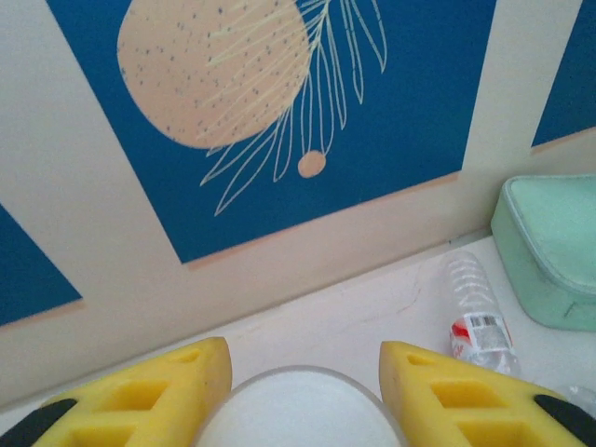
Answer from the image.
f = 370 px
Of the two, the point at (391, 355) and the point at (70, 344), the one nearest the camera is the point at (391, 355).
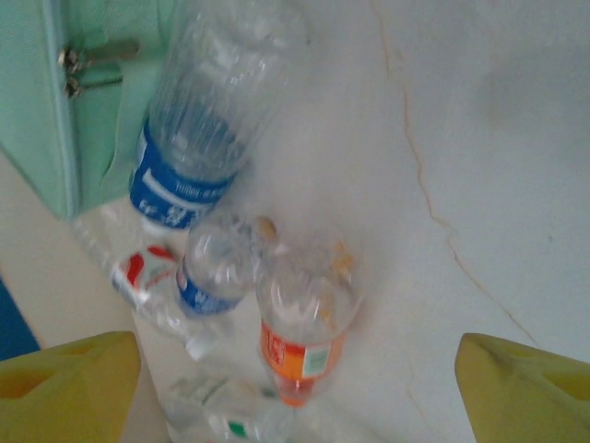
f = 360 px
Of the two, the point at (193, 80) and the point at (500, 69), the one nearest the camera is the point at (500, 69).
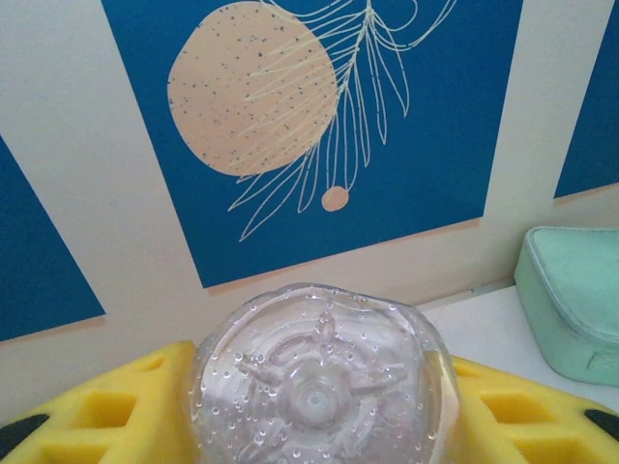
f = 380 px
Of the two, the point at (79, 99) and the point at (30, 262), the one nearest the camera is the point at (79, 99).
